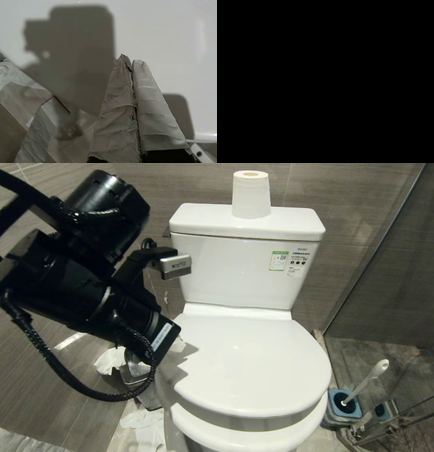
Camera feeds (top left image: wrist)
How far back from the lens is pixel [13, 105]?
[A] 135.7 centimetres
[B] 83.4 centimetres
B
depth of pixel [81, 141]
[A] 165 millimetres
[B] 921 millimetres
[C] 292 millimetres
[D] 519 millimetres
B
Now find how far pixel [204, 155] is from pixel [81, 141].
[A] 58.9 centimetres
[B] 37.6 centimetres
A
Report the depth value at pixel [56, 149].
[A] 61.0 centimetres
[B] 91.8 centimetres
B
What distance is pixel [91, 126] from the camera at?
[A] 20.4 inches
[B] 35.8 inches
B
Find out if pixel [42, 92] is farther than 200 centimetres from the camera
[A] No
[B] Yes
A
